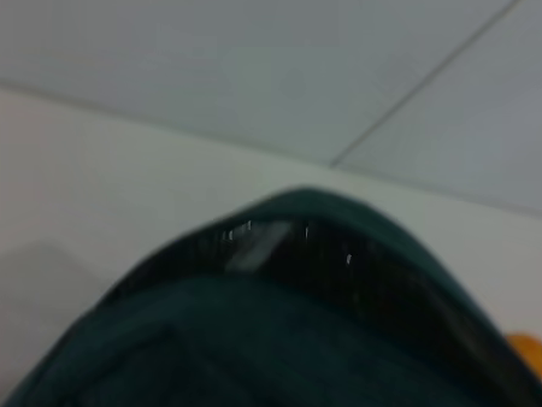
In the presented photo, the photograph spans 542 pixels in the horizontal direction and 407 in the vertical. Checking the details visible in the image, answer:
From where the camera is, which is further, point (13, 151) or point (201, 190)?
point (201, 190)

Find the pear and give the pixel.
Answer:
(531, 355)

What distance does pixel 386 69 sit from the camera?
50.8 centimetres

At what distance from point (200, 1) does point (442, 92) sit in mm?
214

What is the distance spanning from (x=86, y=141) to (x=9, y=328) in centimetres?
13.7

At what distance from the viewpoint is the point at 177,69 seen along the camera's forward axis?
459 mm

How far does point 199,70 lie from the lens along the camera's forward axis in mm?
465

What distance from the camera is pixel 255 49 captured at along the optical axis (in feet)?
1.511

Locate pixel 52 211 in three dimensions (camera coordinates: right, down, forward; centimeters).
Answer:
(-12.2, 0.4, 41.0)

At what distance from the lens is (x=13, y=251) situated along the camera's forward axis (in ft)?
1.256

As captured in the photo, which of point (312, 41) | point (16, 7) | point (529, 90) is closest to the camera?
point (16, 7)

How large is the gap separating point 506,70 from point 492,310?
207 mm

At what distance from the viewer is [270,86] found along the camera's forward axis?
19.46 inches

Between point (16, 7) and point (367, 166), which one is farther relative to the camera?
point (367, 166)

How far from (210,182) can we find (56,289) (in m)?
0.148

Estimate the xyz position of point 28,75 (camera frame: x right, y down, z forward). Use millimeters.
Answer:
(-145, -77, 439)

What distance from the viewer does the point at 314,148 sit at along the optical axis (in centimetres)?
57.2

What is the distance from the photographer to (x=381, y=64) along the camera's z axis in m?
0.502
